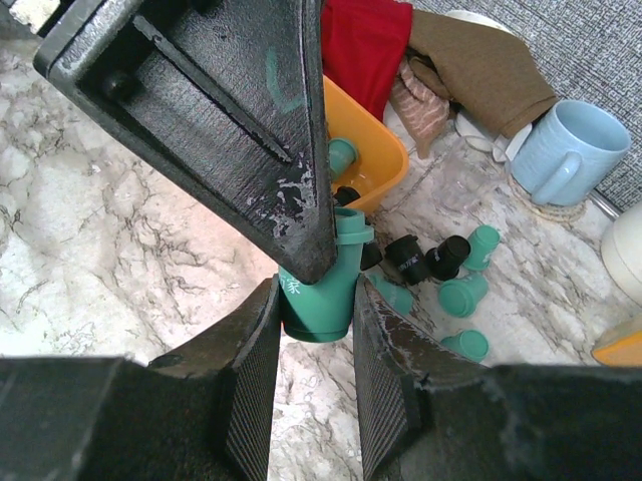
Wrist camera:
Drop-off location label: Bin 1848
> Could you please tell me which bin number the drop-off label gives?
The drop-off label gives bin number 1848.
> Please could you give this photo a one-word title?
Grasp
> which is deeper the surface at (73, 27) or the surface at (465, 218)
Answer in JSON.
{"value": "surface at (465, 218)"}
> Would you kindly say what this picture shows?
It shows a black gripper holding a green capsule over a marbled surface, with other capsules, cloths and a mug nearby.
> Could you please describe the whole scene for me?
A black gripper is holding a small green capsule above a marbled countertop. Behind it are more green and black capsules, an orange container, a light blue mug, and some red and brown cloths. A dark woven surface is visible at the upper right.
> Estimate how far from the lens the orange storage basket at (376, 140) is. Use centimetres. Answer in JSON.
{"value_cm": 41}
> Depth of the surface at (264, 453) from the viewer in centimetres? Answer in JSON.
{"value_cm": 10}
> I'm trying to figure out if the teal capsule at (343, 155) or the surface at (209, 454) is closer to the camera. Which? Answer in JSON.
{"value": "surface at (209, 454)"}
